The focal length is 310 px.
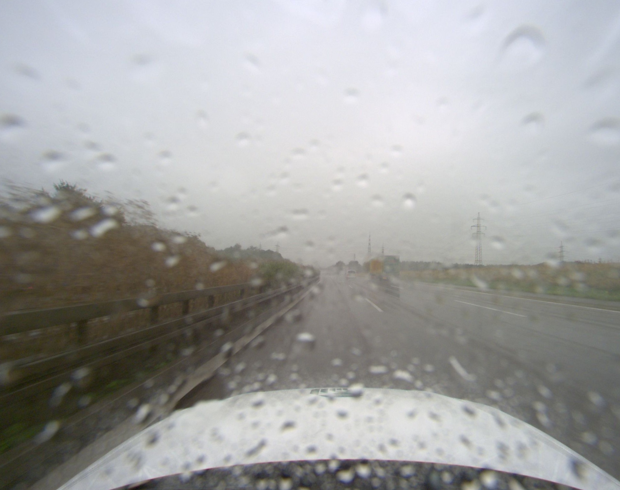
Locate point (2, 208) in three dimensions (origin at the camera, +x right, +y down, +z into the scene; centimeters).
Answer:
(-326, -37, 362)

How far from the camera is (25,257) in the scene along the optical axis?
12.0 feet

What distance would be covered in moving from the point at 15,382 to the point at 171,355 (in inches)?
99.6

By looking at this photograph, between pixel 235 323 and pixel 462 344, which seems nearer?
pixel 462 344

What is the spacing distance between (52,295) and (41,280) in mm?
541

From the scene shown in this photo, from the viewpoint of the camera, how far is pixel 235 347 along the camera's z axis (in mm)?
6229

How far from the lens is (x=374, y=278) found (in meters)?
55.0

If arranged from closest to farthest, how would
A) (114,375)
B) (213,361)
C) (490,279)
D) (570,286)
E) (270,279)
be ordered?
(114,375) → (213,361) → (270,279) → (570,286) → (490,279)

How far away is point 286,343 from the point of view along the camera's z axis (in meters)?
6.52

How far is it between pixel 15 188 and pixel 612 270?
29682 mm

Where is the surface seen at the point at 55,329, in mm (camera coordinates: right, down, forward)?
(-2948, 992, 3800)

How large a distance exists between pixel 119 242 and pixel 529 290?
2517cm

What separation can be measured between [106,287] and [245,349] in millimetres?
2616

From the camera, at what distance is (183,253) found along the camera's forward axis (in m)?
6.89

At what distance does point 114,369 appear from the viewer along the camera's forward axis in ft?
13.5

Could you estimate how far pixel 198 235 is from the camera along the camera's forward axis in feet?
24.5

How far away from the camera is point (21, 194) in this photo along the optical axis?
13.4ft

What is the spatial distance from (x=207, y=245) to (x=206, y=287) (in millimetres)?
1228

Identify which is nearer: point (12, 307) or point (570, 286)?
point (12, 307)

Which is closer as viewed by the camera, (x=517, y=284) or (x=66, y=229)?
(x=66, y=229)

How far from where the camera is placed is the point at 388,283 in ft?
146

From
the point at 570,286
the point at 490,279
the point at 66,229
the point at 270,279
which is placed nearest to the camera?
the point at 66,229

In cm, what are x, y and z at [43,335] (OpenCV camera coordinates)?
(-329, 113, 405)
